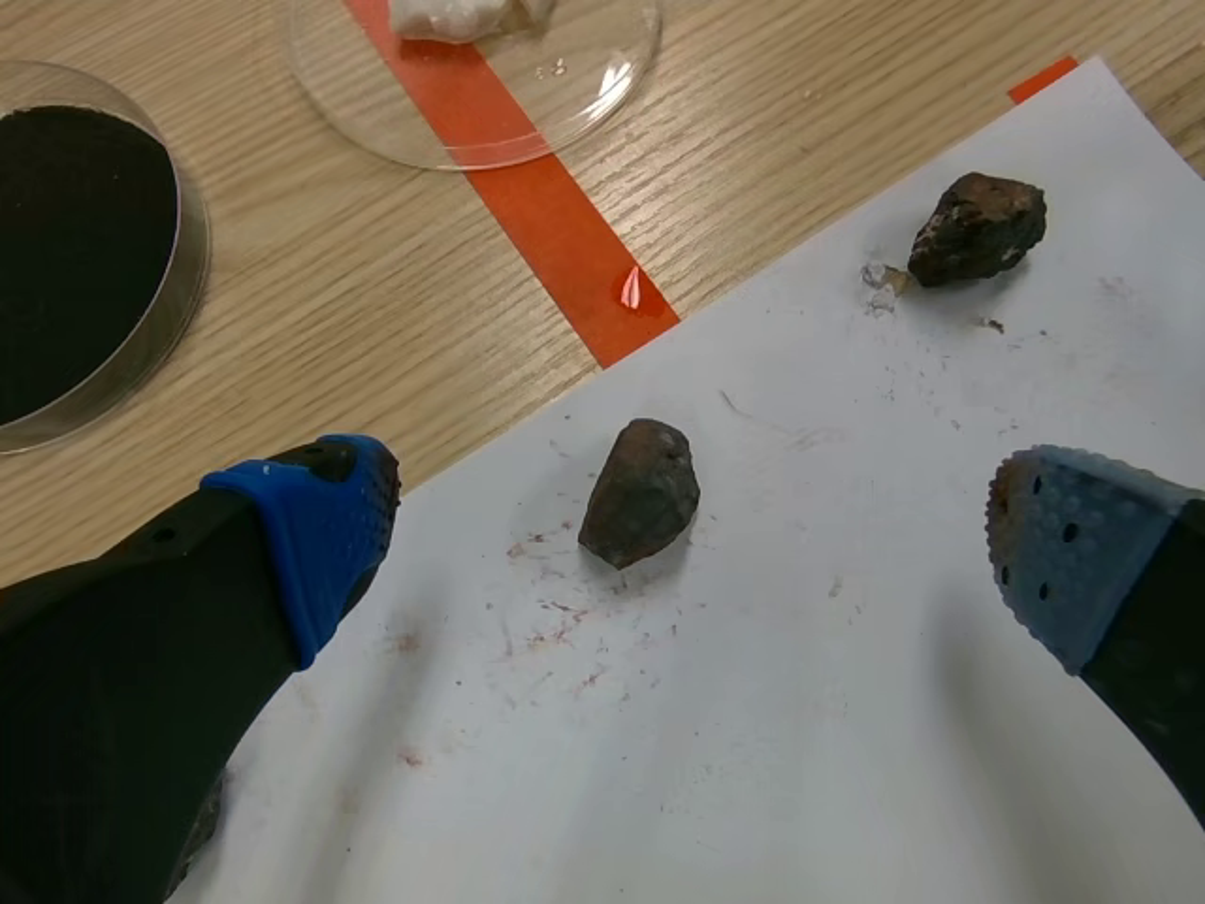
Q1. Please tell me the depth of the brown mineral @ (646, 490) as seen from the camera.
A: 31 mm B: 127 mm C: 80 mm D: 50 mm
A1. B

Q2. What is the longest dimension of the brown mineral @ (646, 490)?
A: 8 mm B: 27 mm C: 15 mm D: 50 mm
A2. B

